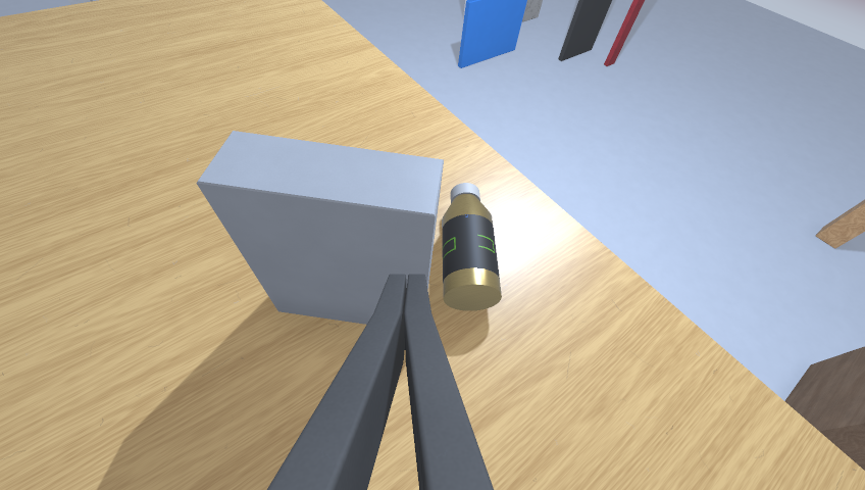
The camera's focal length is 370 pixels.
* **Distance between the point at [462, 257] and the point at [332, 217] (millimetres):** 135
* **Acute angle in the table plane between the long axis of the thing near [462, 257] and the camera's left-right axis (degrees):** 90
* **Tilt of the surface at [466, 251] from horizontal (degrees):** 16
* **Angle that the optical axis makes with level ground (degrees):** 55
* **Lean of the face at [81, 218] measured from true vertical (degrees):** 90
